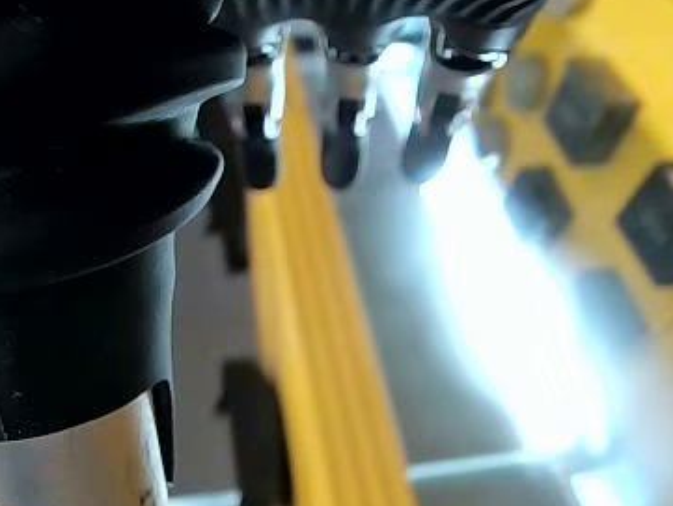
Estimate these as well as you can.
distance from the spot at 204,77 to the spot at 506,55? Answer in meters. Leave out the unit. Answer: 0.093
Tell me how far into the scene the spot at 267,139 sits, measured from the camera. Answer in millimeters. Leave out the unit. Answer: 164
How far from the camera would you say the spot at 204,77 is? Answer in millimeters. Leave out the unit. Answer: 60
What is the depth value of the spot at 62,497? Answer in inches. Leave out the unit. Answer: 2.9
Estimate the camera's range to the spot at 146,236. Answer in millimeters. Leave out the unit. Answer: 59
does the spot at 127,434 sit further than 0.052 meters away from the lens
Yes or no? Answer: yes
